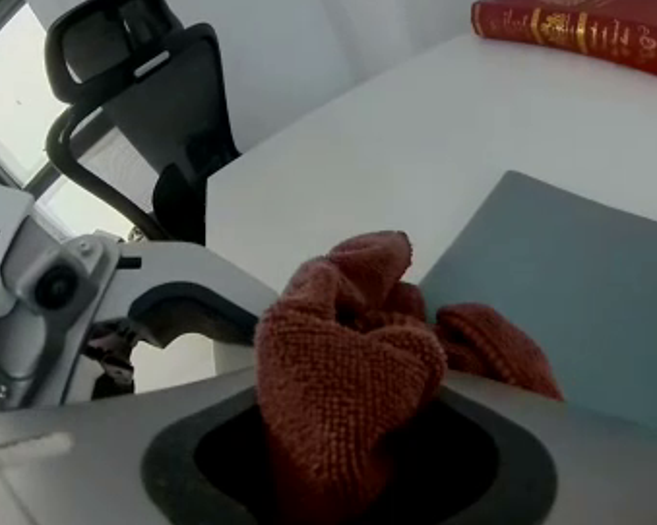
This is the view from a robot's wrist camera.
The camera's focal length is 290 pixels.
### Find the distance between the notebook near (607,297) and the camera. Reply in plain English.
The camera is separated from the notebook near (607,297) by 9.5 centimetres.

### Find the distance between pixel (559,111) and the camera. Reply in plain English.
The camera is separated from pixel (559,111) by 17.6 centimetres.

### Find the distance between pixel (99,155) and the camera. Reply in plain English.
The camera is separated from pixel (99,155) by 125.8 centimetres.

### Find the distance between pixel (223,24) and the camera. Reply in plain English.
The camera is separated from pixel (223,24) by 92.5 centimetres.

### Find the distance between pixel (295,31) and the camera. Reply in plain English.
The camera is separated from pixel (295,31) by 101.0 centimetres.

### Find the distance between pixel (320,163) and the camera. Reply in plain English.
The camera is separated from pixel (320,163) by 27.6 centimetres.

